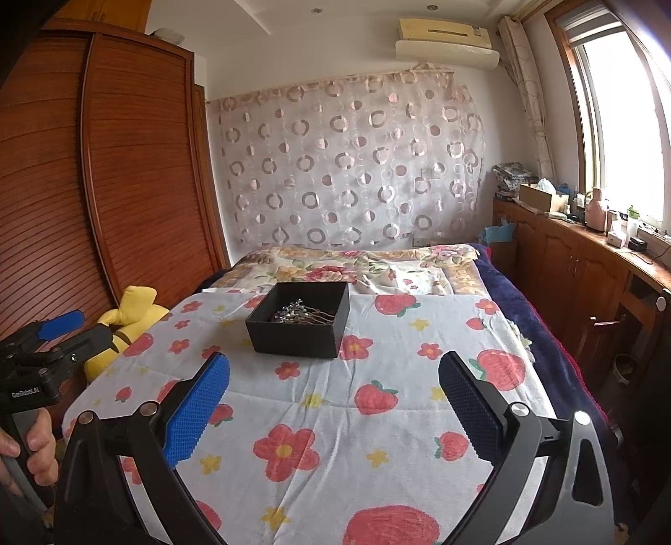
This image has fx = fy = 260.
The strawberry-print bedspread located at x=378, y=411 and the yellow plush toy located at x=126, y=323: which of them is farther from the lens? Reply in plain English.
It's the yellow plush toy.
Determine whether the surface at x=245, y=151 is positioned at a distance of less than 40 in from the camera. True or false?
false
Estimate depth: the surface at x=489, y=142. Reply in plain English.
Roughly 65 in from the viewpoint.
